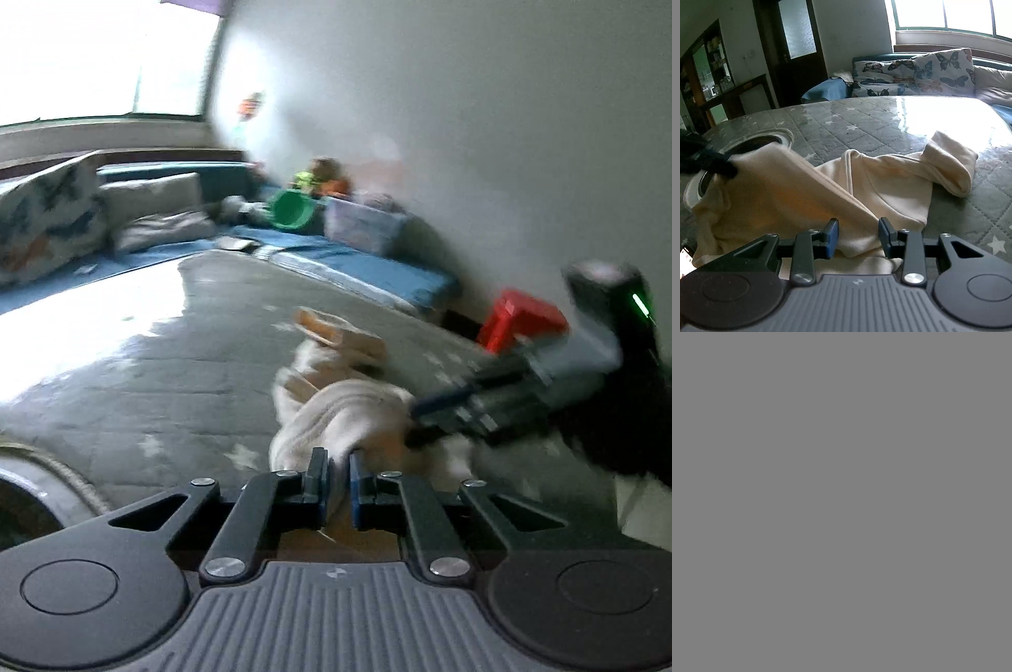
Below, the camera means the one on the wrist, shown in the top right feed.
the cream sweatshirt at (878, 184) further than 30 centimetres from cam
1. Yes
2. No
2. No
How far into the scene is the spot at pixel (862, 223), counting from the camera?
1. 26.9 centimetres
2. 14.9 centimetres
2. 14.9 centimetres
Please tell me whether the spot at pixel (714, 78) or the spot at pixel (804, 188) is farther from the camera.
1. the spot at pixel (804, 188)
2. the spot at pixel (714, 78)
2. the spot at pixel (714, 78)
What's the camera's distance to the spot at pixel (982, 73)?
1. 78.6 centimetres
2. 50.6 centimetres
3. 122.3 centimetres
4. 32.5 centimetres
3. 122.3 centimetres
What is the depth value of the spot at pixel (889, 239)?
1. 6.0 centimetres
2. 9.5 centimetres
2. 9.5 centimetres
